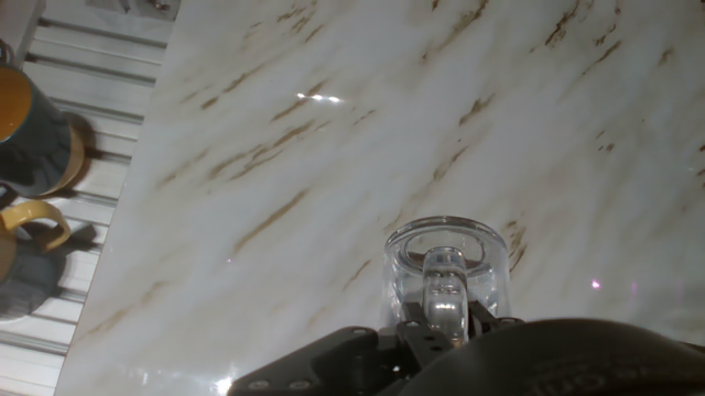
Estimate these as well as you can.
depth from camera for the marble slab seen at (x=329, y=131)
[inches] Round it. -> ~20 inches
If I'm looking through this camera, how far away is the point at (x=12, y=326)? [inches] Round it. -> ~17 inches
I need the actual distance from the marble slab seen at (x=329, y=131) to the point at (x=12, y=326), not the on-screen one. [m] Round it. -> ~0.33 metres
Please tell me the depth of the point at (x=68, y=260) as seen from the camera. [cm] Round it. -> ~45 centimetres
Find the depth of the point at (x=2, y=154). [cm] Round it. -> ~40 centimetres
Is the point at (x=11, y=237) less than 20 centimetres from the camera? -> nope
